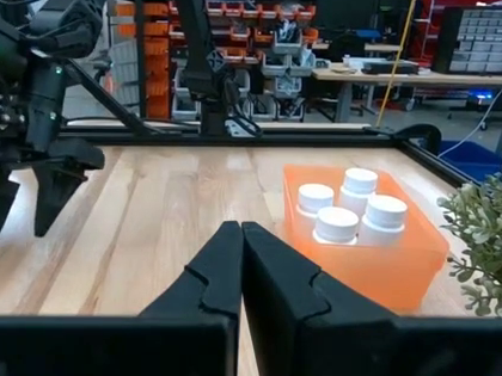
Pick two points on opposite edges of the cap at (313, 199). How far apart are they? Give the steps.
Actual size ≈ 3.2 cm
Opposite edges: (299, 199), (332, 199)
Size in pixels = 332 - 299 = 33 px
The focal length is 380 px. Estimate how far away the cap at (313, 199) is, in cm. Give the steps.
Distance = focal length × actual size / size in pixels = 380 × 3.2 / 33 = 36.8 cm
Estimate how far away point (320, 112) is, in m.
2.710
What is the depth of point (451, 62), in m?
2.178
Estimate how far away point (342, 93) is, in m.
2.407
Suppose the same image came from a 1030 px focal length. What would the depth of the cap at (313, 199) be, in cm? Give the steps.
Distance = focal length × actual size / size in pixels = 1030 × 3.2 / 33 = 99.9 cm
